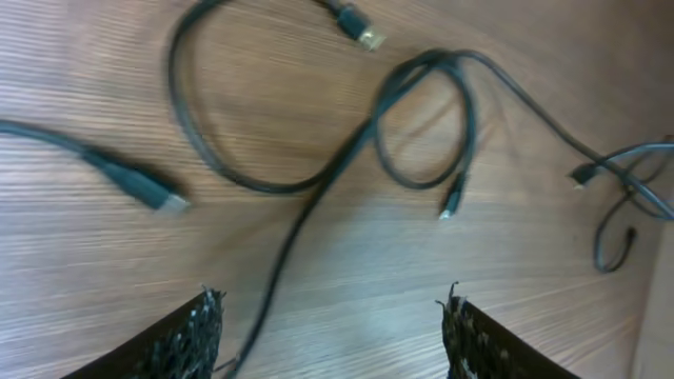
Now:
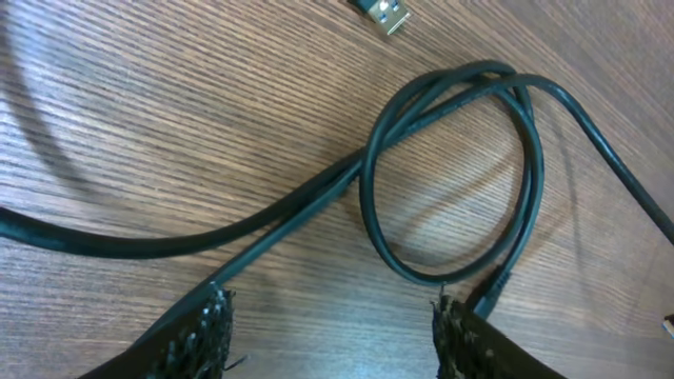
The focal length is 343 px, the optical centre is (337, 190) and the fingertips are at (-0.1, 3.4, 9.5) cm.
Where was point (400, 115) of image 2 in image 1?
[385, 94]
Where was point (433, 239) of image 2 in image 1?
[412, 162]
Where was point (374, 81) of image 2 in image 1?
[367, 77]
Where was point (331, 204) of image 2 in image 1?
[358, 154]
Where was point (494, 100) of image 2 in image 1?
[440, 71]
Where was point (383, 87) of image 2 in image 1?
[373, 79]
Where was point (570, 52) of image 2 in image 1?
[481, 24]
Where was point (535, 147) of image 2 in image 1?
[469, 93]
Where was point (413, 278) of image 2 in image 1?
[413, 188]
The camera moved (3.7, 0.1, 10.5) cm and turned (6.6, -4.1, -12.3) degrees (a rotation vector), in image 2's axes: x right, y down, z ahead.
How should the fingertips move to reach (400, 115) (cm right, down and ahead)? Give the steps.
Same point in image 1: (385, 94)
Lens distortion: small
Without the rotation = (385, 94) rotated by (-6.6, 4.1, 12.3) degrees = (424, 149)
Disparity in y = 149 - 115 = 34 px
Pixels from centre = 149 - 190 = -41 px
Depth = (focal length · move down - pixels from centre · move ahead) / disparity = (343 · 0.1 - (-41) · 10.5) / 34 = (34.3 - (-430.5)) / 34 = 464.8 / 34 = 13.7 cm
Right of the camera = (x - centre x) · depth / focal length = (400 - 337) · 13.7 / 343 = 2.5 cm
Down from the camera = (y - centre y) · depth / focal length = (115 - 190) · 13.7 / 343 = -3.0 cm
From the fingertips = (right, down, depth) - fingertips = (2.5, -3.0, 13.7) - (-0.1, 3.4, 9.5) = (2.6, -6.4, 4.2) cm
Between the fingers? no
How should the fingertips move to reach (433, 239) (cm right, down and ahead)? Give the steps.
Same point in image 1: (412, 162)
Lens distortion: small, but the parallax is too slight for a reliable depth
Depth ≈ 17.4 cm
Right of the camera = (x - centre x) · depth / focal length = (433 - 337) · 17.4 / 343 = 4.9 cm
Down from the camera = (y - centre y) · depth / focal length = (239 - 190) · 17.4 / 343 = 2.5 cm
From the fingertips = (right, down, depth) - fingertips = (4.9, 2.5, 17.4) - (-0.1, 3.4, 9.5) = (5.0, -0.9, 7.9) cm
Between the fingers? no
